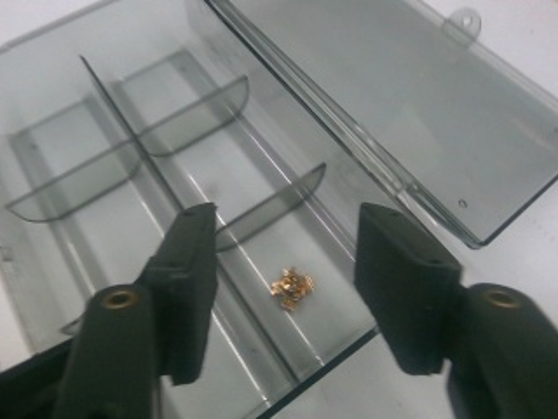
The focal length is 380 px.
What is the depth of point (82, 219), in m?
0.179
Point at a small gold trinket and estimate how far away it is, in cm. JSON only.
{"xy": [292, 287], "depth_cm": 16.0}
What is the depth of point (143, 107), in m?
0.204
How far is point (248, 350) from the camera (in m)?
0.151
